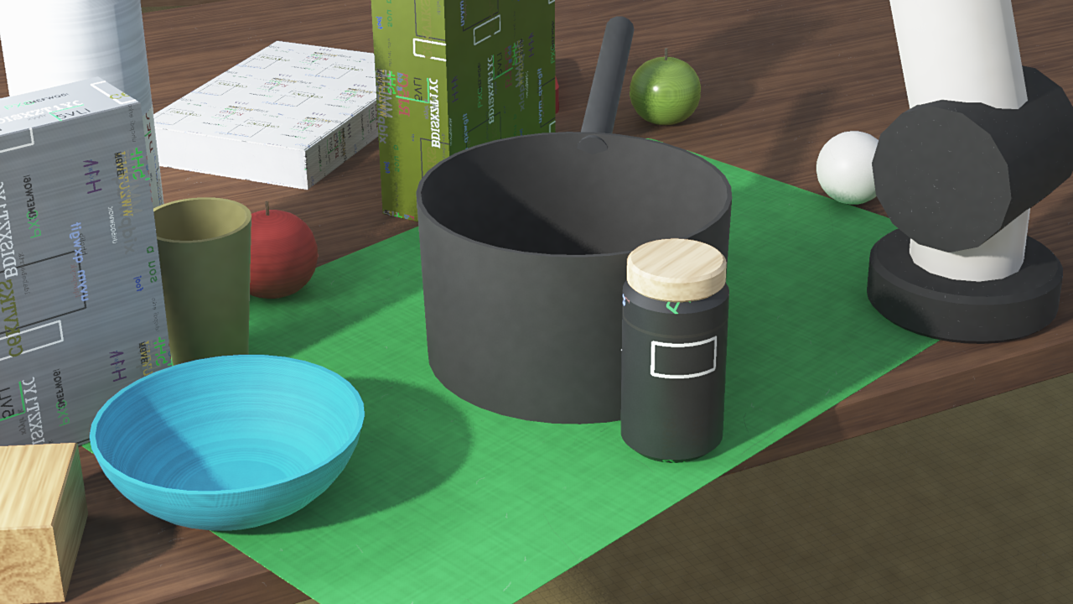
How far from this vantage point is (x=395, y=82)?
1303 millimetres

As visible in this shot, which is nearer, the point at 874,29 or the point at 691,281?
the point at 691,281

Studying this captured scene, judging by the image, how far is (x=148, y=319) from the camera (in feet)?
3.46

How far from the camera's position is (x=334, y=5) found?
1.85m

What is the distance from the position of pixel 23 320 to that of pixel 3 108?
121 millimetres

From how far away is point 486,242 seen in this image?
47.60 inches

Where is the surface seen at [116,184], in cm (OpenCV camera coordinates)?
(-24.2, -6.8, 101.0)

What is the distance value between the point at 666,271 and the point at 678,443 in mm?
106

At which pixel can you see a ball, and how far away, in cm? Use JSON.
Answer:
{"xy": [847, 167], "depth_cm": 133.5}

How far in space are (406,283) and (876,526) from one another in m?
1.01

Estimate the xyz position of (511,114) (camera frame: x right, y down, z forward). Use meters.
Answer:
(-0.019, -0.147, 1.377)

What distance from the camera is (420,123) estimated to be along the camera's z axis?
130.7 cm

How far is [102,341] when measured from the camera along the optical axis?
41.01 inches

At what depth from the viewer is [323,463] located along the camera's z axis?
3.098ft

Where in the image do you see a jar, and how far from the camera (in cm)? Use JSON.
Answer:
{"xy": [674, 350], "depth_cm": 99.4}

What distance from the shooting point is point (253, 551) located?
0.96 m

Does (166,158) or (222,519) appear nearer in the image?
(222,519)

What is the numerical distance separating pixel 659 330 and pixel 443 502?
157mm

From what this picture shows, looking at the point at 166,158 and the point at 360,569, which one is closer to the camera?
the point at 360,569
